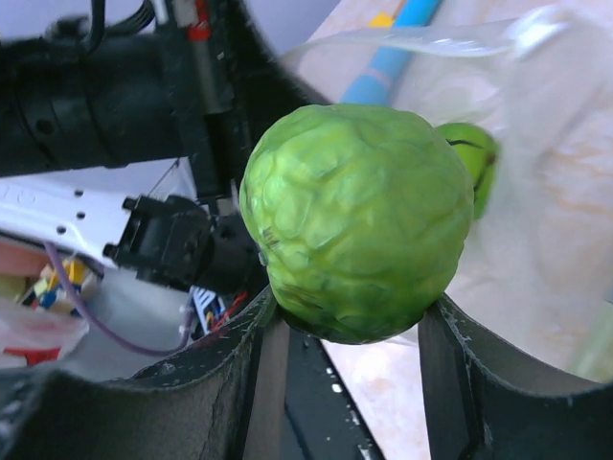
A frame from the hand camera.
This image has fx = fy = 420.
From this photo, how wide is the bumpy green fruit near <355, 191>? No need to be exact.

0.06 metres.

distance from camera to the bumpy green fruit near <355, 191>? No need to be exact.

0.10 metres.

